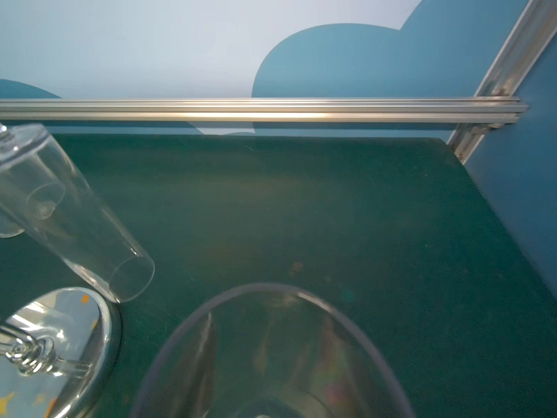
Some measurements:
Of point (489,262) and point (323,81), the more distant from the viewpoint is point (323,81).
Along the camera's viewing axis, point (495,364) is twenty-six centimetres out.
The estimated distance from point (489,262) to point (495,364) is twelve centimetres.
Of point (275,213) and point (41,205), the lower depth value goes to point (41,205).
